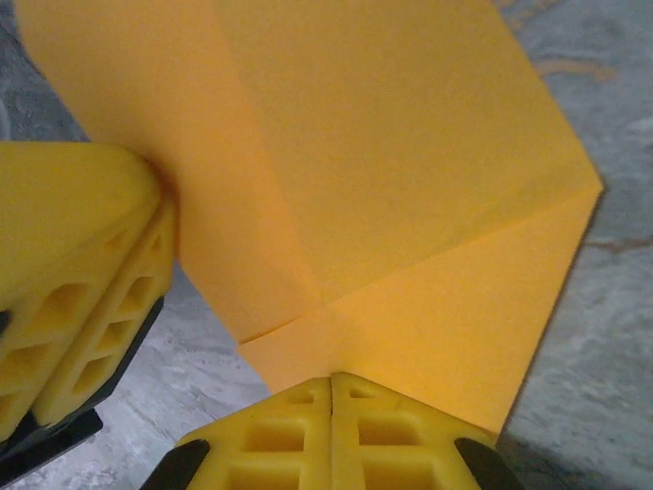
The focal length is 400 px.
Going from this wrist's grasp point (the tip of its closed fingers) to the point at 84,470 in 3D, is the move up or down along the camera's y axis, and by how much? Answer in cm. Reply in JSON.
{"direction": "down", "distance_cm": 28.3}

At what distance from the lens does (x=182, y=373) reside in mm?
177

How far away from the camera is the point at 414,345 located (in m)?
0.070

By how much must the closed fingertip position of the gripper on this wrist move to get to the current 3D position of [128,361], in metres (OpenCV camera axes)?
(-0.058, -0.002, 0.020)

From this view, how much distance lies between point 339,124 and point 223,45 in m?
0.026

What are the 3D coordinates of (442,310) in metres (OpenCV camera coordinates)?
(0.018, 0.010, 0.063)

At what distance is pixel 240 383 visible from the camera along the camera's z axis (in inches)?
5.35

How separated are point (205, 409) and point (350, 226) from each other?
0.144m

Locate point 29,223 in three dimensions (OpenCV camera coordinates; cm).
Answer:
(-4.9, -0.4, 6.5)

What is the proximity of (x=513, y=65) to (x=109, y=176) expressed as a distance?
0.072 meters

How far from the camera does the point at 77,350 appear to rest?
0.284 ft

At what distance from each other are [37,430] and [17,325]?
0.041 metres

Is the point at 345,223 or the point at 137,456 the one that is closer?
the point at 345,223

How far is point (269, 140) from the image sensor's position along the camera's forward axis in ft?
0.234

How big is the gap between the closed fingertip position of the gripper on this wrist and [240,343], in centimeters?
3.5

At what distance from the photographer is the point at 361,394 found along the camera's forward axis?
0.081 metres

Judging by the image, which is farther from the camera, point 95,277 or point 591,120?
point 95,277

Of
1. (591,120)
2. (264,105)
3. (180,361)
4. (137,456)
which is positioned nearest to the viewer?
(591,120)

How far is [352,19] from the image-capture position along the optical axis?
5.2cm

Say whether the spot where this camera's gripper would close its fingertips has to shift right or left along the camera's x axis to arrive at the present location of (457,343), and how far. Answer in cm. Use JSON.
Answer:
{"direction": "right", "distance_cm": 2.0}

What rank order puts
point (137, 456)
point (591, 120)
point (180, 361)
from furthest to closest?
point (137, 456), point (180, 361), point (591, 120)

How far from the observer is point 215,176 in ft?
0.284

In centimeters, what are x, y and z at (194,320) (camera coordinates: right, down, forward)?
(-4.8, 2.7, 14.2)

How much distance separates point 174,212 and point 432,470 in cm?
7.7

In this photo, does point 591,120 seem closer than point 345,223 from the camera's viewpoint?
Yes

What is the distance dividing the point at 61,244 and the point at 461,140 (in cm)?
6.5

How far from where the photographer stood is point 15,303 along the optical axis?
6.2 centimetres
